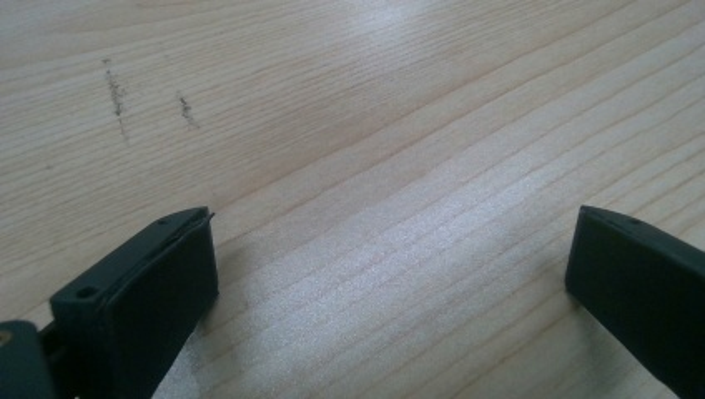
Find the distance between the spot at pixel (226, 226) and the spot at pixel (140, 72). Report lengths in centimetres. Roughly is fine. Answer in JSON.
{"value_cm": 7}

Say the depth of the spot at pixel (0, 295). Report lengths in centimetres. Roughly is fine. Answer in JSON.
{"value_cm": 10}

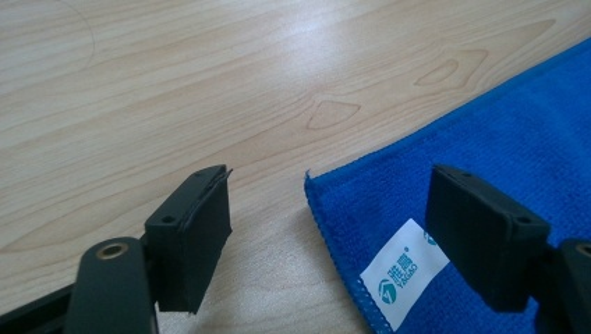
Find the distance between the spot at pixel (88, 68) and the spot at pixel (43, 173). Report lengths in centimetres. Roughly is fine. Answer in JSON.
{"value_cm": 6}

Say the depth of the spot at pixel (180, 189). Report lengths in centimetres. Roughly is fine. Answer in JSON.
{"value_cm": 8}

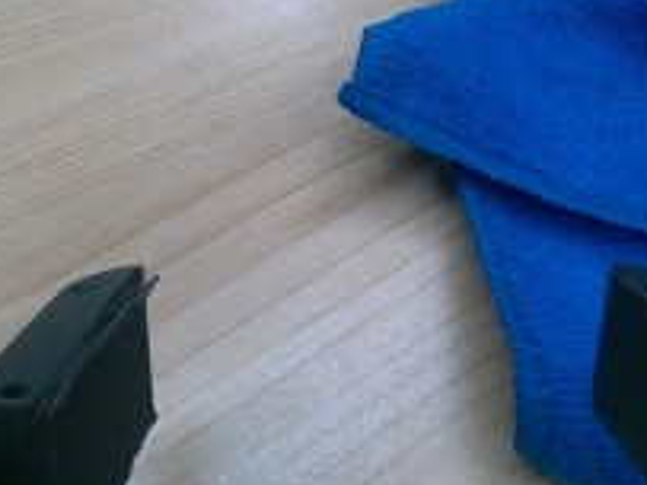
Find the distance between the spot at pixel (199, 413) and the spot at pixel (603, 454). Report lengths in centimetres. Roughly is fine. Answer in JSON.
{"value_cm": 7}

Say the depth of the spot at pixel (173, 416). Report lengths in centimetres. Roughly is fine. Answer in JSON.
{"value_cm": 13}

